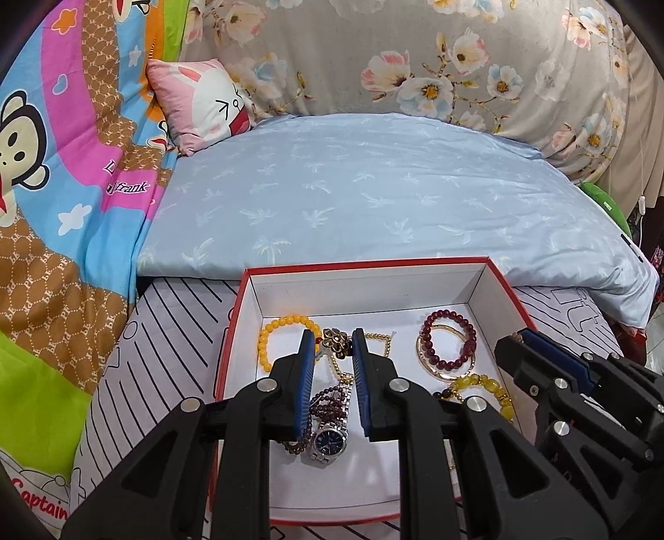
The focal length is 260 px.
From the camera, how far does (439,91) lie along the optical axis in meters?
0.728

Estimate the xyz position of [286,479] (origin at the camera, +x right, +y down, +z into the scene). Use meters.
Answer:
(-0.033, 0.148, 0.134)

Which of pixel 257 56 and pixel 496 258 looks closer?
pixel 496 258

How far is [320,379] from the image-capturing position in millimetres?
199

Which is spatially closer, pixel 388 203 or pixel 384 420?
pixel 384 420

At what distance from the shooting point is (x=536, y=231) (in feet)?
1.047

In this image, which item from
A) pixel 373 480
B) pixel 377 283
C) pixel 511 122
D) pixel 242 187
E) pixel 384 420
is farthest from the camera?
pixel 511 122

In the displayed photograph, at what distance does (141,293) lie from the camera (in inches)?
11.01

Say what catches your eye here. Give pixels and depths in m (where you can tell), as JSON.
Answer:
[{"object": "yellow bead bracelet", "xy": [276, 337]}, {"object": "floral bedding roll", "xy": [415, 54]}, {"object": "purple bead bracelet", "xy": [328, 405]}, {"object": "silver watch", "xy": [330, 440], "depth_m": 0.146}, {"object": "bright cartoon blanket", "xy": [62, 187]}, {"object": "pink rabbit cushion", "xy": [203, 102], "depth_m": 0.561}]

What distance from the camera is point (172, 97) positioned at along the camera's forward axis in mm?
494

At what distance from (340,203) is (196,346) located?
0.256 m

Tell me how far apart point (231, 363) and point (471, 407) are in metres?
0.142

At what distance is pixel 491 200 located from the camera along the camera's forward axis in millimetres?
389

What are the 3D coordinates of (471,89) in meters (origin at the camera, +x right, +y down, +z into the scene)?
(0.530, -0.688, 0.684)

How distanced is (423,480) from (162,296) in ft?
1.040

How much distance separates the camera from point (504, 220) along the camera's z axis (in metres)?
0.334

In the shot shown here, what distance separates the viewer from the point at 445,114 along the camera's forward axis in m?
0.802

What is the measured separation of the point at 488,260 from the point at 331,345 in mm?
182
